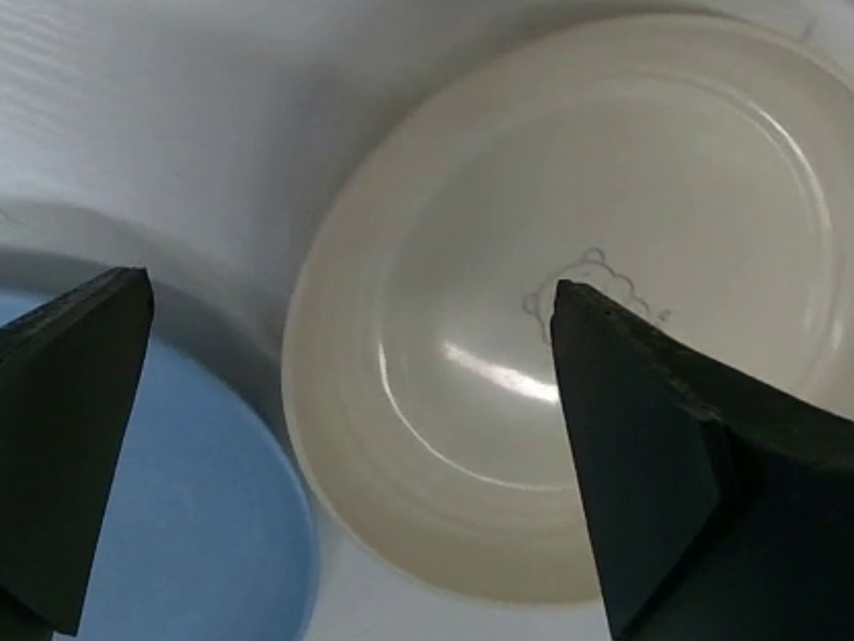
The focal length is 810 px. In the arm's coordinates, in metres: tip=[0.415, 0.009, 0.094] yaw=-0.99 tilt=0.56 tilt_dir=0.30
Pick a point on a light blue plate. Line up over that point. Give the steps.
Light blue plate: at (163, 545)
Spot straight below the gripper: (308, 164)
Offset right in the picture ≈ -0.050 m
Offset up in the picture ≈ -0.126 m
Picture right, in the arm's axes = (cos(yaw), sin(yaw)) = (cos(-0.99), sin(-0.99)) = (0.549, -0.836)
Picture up, in the arm's axes = (-sin(yaw), cos(yaw)) = (0.836, 0.549)
Move = offset right × picture right + offset up × picture up = -0.050 × (0.549, -0.836) + (-0.126) × (0.836, 0.549) = (-0.133, -0.027) m
Goal = tip + move = (0.415, 0.009) + (-0.133, -0.027) = (0.282, -0.018) m
Length of the move = √((-0.133)² + (-0.027)²) = 0.136 m
Already lined up (within 0.02 m)? 0.136 ≥ 0.02, so no
